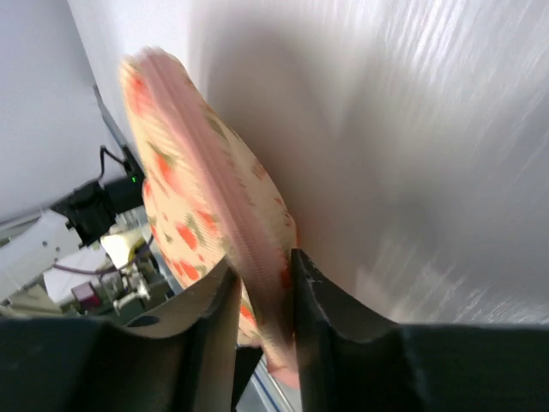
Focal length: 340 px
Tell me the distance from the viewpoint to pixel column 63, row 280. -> roughly 358.0 cm
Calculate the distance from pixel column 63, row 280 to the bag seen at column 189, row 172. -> roughly 420.3 cm
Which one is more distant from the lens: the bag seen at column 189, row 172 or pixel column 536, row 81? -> the bag seen at column 189, row 172
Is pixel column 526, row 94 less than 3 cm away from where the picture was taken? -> no
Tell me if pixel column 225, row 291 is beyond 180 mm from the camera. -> no
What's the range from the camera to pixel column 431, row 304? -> roughly 12.2 cm
